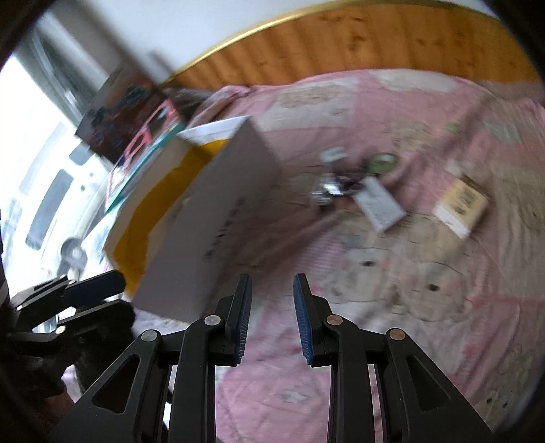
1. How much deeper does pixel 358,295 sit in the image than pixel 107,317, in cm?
12.5 cm.
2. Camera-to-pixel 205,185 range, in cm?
25.4 cm.
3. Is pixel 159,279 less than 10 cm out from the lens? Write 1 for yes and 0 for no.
0
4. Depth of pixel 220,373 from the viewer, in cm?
23.0 cm.
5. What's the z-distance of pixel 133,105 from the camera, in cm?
68.6 cm.
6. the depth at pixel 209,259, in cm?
28.3 cm.
